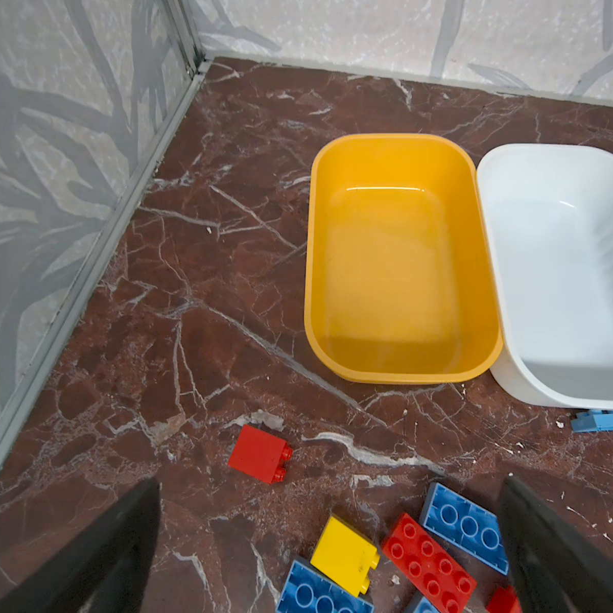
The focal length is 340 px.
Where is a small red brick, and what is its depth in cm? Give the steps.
Location: (259, 453)
Endpoints: (235, 444), (285, 465)
Apparent span = √((285 − 235)² + (465 − 444)²) = 54 px
True span ≈ 4.3 cm
Distance from the camera = focal length × true span / apparent span = 340 × 4.3 / 54 = 27.1 cm
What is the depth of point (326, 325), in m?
0.343
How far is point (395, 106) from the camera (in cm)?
47.5
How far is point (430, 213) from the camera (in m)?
0.396
